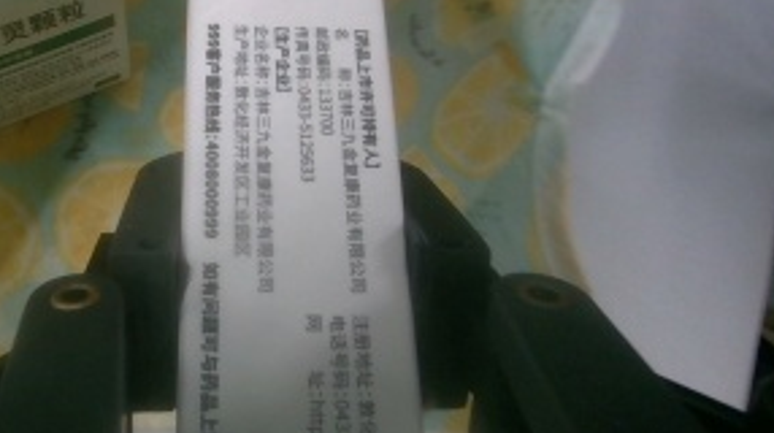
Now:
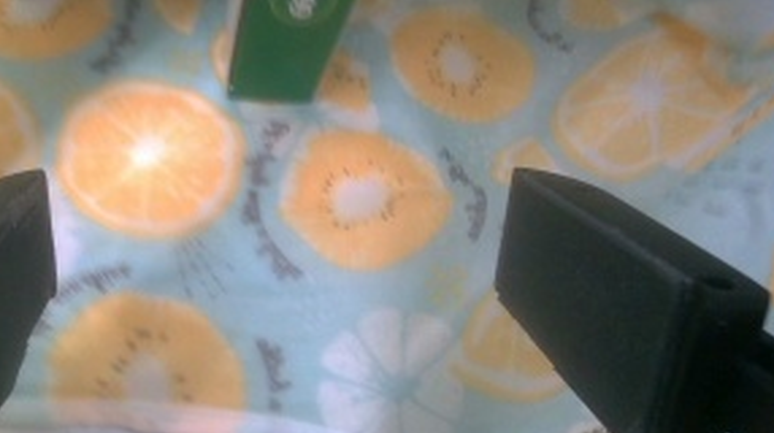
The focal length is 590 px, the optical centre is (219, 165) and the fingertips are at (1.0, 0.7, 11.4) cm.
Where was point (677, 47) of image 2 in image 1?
[510, 72]
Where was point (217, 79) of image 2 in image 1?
[167, 143]
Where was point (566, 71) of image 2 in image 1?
[439, 85]
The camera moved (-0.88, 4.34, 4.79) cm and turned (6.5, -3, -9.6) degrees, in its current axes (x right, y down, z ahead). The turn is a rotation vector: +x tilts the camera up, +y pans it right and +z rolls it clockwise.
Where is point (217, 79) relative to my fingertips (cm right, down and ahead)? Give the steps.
In image 1: (167, 143)
Lens distortion: small
Without the rotation = (167, 143) rotated by (-6.5, 3, 9.6) degrees = (197, 204)
Shift in y = 204 - 79 = 125 px
Pixels from centre = 204 - 165 = 39 px
Depth = (focal length × move down - pixels from centre × move ahead) / shift = (590 × 4.34 - 39 × 4.79) / 125 = (2560.6 - 186.81) / 125 = 2373.79 / 125 = 19.0 cm
Right of the camera = (x - centre x) × depth / focal length = (217 - 219) × 19.0 / 590 = -0.1 cm
Down from the camera = (y - centre y) × depth / focal length = (79 - 165) × 19.0 / 590 = -2.8 cm
From the fingertips = (right, down, depth) - fingertips = (-0.1, -2.8, 19.0) - (1.0, 0.7, 11.4) = (-1.1, -3.5, 7.6) cm
Would closing now pinch that exact spot? no
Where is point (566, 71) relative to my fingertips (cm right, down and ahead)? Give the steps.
In image 1: (439, 85)
Lens distortion: small
Without the rotation = (439, 85) rotated by (-6.5, 3, 9.6) degrees = (478, 192)
Shift in y = 192 - 71 = 121 px
Pixels from centre = 192 - 165 = 27 px
Depth = (focal length × move down - pixels from centre × move ahead) / shift = (590 × 4.34 - 27 × 4.79) / 121 = (2560.6 - 129.33) / 121 = 2431.27 / 121 = 20.1 cm
Right of the camera = (x - centre x) × depth / focal length = (566 - 219) × 20.1 / 590 = 11.8 cm
Down from the camera = (y - centre y) × depth / focal length = (71 - 165) × 20.1 / 590 = -3.2 cm
From the fingertips = (right, down, depth) - fingertips = (11.8, -3.2, 20.1) - (1.0, 0.7, 11.4) = (10.8, -3.9, 8.7) cm
Would closing now pinch that exact spot? no
